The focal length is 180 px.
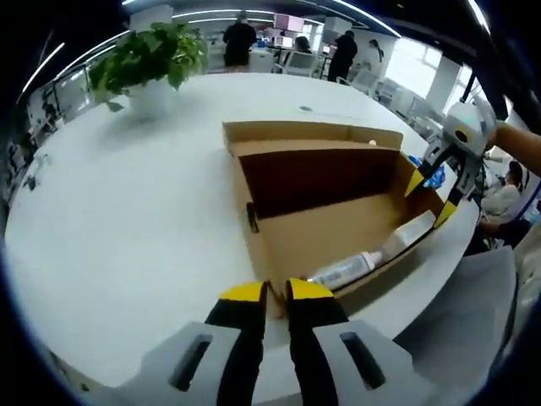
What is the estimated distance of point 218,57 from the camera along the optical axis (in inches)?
82.30

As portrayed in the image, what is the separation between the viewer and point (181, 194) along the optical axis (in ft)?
0.799

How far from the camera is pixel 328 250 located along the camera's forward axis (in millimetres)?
219

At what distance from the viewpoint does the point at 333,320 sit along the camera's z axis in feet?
0.209

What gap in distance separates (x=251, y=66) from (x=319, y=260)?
312.3 cm

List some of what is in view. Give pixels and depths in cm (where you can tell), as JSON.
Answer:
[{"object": "brown shoe box", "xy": [338, 228], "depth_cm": 24.4}, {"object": "round white table", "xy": [127, 211], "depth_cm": 20.6}, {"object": "blue packet", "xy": [438, 178]}, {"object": "potted plant", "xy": [152, 68]}]

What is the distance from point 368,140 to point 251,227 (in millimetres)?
335

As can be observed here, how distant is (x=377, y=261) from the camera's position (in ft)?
0.624

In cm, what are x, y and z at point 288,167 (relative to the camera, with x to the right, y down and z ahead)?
(1.4, -4.0, 21.3)

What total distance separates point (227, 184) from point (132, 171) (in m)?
0.206

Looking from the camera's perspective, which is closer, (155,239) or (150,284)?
(150,284)

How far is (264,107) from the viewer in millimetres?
481

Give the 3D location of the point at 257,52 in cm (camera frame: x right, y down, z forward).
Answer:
(-31.7, -238.6, 212.7)

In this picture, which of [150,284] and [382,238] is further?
[382,238]

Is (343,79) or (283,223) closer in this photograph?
(283,223)

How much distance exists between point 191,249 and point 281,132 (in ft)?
0.875

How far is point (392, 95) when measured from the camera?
334.8cm

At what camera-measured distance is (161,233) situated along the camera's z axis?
0.199m
